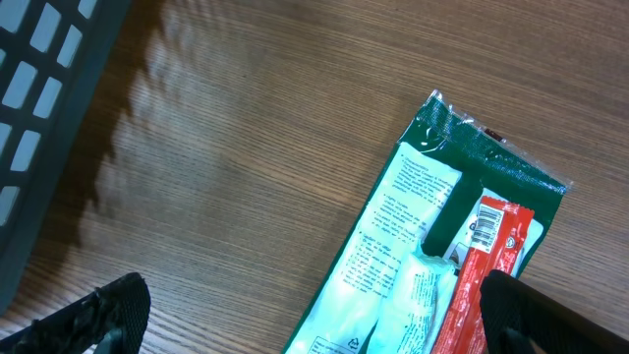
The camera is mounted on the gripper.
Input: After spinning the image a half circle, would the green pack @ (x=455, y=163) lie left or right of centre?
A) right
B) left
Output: B) left
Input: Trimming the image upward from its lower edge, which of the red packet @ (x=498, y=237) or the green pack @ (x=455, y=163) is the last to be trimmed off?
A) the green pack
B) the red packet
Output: A) the green pack
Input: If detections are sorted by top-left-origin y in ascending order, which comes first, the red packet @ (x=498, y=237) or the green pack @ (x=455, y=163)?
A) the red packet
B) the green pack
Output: B) the green pack
